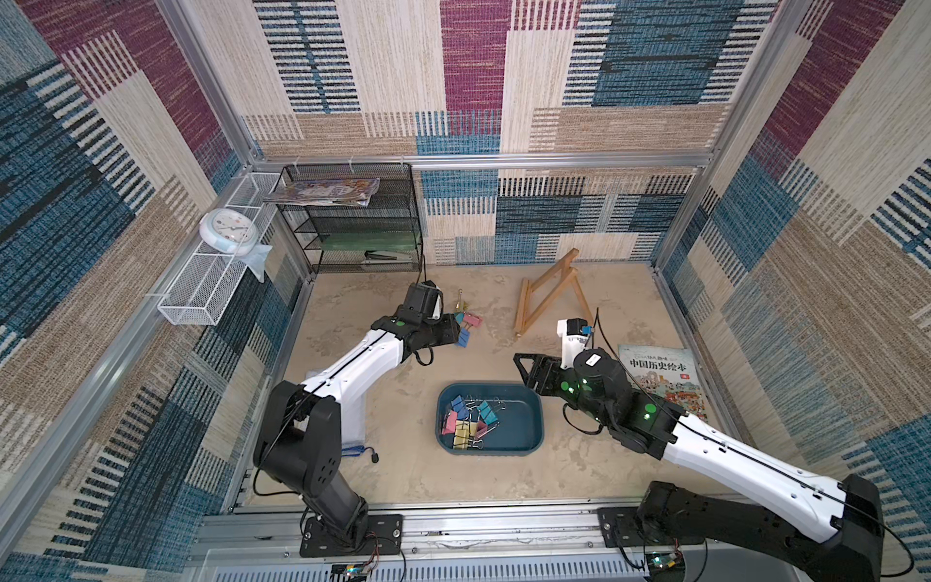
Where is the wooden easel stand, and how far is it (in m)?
(521, 321), 1.026 m
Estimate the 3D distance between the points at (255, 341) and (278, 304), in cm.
15.1
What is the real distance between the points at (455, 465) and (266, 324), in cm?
64.4
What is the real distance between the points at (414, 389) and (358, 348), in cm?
42.0
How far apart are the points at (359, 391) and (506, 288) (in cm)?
70.1
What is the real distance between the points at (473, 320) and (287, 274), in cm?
60.3
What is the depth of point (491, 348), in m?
1.036
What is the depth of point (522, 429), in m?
0.877
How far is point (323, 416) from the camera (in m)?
0.447
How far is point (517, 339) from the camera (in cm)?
105.1
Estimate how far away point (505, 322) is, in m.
1.083
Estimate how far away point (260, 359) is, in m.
0.993
